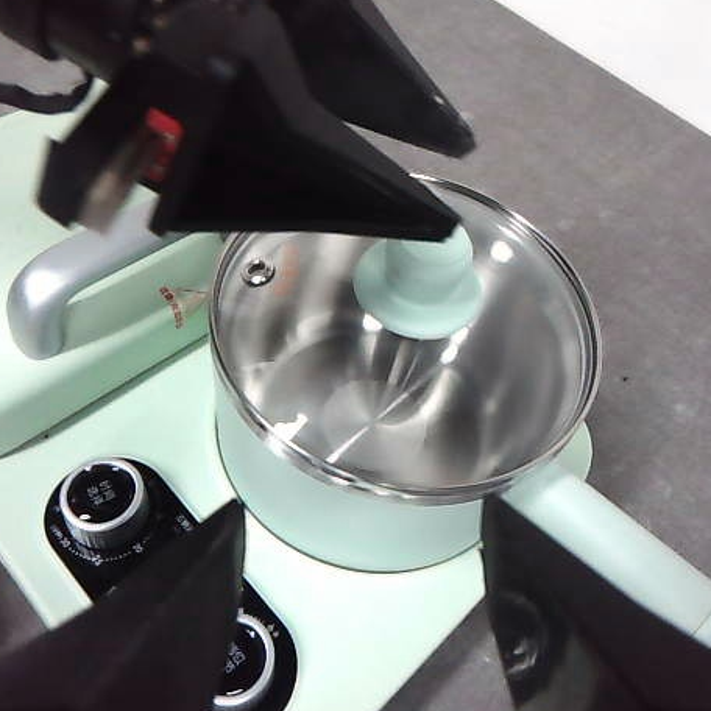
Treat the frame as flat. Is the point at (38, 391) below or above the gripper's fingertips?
above
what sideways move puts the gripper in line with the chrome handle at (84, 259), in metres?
left by 0.12 metres
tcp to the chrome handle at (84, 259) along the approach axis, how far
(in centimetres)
roughly 18 centimetres
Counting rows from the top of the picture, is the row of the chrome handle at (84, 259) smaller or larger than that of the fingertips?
smaller
